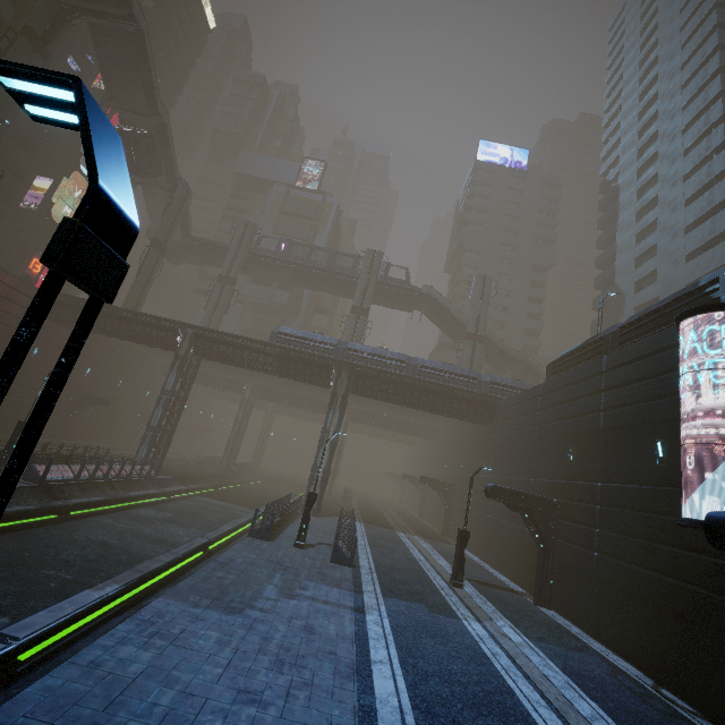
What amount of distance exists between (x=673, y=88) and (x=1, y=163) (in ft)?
236

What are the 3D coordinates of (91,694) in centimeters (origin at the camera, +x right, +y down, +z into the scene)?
(-408, 501, 546)

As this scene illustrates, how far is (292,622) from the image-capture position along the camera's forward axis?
30.8 feet

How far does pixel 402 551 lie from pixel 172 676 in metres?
18.2

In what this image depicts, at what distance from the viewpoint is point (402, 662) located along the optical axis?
28.6 ft

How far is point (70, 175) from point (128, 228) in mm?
54984

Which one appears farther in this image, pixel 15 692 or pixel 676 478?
pixel 676 478

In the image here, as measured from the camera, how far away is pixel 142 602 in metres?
10.7

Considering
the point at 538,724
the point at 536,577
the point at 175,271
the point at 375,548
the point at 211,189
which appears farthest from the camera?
the point at 211,189

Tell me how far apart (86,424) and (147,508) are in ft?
78.2

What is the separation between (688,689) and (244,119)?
99.4 m

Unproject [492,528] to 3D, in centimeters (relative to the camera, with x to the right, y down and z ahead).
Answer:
(906, 1160, 2533)

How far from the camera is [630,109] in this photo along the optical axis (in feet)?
154

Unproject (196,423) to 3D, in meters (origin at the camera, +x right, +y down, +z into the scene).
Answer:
(-29.93, 10.93, 65.38)

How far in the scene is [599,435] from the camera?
55.0ft

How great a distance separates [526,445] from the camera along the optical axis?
77.6 feet

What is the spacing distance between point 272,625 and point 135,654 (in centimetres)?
323

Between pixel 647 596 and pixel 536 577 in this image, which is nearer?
pixel 647 596

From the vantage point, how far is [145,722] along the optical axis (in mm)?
5207

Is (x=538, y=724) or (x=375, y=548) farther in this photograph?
(x=375, y=548)

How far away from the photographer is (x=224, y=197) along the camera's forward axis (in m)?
77.4

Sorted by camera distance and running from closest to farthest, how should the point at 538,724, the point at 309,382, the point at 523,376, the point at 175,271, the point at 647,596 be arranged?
the point at 538,724
the point at 647,596
the point at 309,382
the point at 523,376
the point at 175,271

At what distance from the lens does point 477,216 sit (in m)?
65.0
